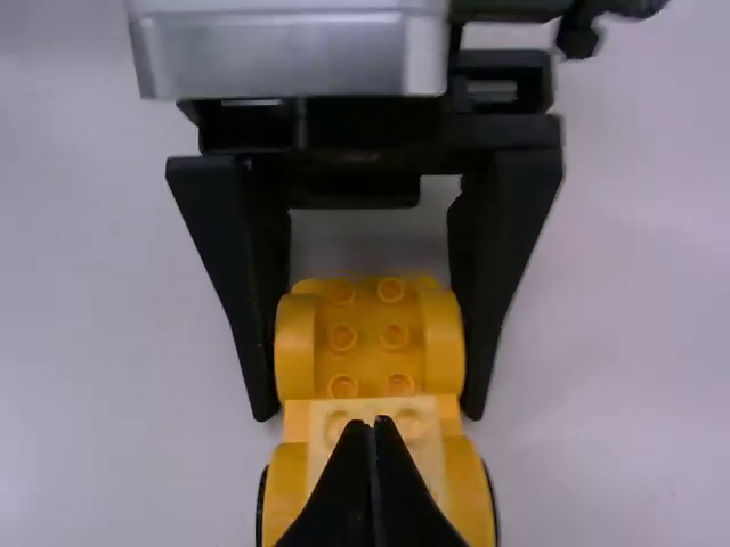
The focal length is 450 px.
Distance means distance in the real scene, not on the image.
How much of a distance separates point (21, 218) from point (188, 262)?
0.082 metres

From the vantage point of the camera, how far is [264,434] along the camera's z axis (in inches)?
5.77

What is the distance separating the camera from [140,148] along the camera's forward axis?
0.213m

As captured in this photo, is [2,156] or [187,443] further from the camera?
[2,156]

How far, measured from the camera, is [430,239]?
0.186 m

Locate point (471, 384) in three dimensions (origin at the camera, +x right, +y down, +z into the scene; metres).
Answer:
(0.032, 0.032, 0.136)

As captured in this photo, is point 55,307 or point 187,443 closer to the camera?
point 187,443

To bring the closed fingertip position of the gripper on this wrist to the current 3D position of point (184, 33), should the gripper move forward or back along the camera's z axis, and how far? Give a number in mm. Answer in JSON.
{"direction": "back", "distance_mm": 25}

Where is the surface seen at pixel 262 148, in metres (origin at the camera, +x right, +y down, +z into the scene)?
(-0.028, -0.036, 0.122)

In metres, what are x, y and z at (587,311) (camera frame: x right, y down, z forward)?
(0.084, 0.012, 0.168)

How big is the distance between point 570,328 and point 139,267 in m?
0.169

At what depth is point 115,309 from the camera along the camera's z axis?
0.170m

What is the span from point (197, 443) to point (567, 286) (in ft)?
0.478

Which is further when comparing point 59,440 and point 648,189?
point 648,189

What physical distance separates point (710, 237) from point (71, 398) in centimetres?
25.5

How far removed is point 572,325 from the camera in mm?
166

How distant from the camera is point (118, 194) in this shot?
0.652ft

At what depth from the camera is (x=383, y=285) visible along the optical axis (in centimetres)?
14.4

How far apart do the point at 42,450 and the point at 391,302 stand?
0.123m

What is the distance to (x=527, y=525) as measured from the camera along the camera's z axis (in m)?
0.133

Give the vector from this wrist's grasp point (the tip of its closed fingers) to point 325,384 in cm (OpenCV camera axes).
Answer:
(-1.3, -0.3, 3.9)

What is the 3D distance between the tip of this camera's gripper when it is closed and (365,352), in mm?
45

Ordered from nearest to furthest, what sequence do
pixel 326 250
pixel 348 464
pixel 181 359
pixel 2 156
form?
1. pixel 348 464
2. pixel 181 359
3. pixel 326 250
4. pixel 2 156

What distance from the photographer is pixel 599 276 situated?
0.176m

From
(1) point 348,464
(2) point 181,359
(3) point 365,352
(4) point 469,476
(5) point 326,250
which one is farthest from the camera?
(5) point 326,250

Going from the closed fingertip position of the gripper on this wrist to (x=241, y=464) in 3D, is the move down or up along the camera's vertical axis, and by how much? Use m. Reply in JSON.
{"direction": "down", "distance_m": 0.024}

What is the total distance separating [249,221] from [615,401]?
133 mm
